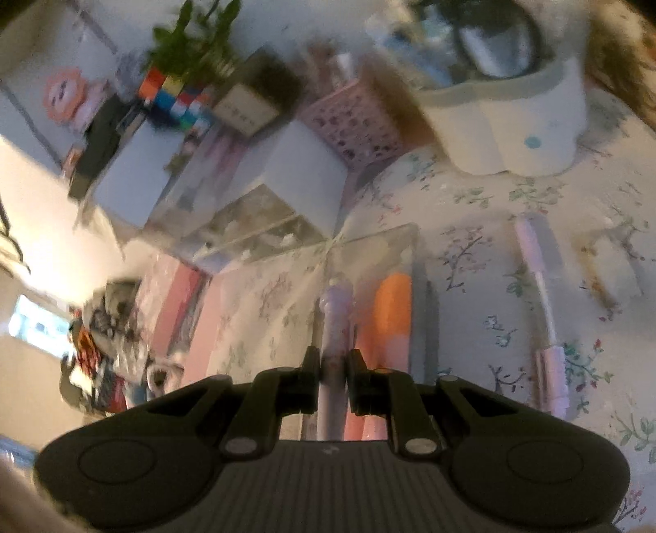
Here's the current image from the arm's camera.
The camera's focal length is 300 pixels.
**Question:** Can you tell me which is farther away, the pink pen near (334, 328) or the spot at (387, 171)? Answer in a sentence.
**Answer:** Of the pink pen near (334, 328) and the spot at (387, 171), the more distant from the viewpoint is the spot at (387, 171).

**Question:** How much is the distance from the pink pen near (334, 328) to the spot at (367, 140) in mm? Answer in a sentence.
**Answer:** The segment joining the pink pen near (334, 328) and the spot at (367, 140) has a length of 231 millimetres.

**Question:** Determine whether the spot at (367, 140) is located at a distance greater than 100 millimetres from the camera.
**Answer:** Yes

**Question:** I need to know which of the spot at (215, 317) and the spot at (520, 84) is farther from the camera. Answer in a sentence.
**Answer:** Checking the spot at (215, 317) against the spot at (520, 84), the farther from the camera turns out to be the spot at (215, 317).

